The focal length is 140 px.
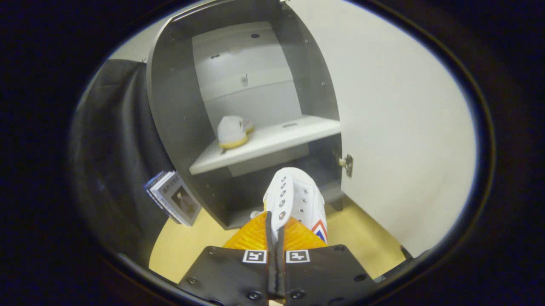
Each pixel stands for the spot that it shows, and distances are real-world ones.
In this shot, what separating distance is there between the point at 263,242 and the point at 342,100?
29.4 cm

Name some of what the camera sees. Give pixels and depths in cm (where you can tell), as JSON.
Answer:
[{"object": "shoe cabinet", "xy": [179, 106], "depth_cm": 24.8}, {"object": "white shoe", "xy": [298, 199]}]

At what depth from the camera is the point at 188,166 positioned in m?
0.255

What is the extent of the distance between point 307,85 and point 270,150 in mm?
277

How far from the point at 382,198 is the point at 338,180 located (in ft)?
0.701

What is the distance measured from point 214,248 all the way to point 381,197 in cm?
29.0

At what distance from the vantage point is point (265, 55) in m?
0.390

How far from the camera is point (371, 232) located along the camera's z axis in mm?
312

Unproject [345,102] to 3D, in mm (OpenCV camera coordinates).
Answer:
(137, -127, 232)

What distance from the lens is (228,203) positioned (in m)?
0.412

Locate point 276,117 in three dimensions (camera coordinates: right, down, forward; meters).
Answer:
(0.000, -0.175, 0.505)

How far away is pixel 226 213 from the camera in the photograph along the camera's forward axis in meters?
0.364

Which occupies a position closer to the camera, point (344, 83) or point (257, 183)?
point (344, 83)

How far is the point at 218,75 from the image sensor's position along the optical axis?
389 millimetres

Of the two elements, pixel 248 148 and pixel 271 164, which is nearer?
pixel 248 148

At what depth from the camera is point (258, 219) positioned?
0.401ft

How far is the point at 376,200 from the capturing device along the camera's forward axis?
22.7cm
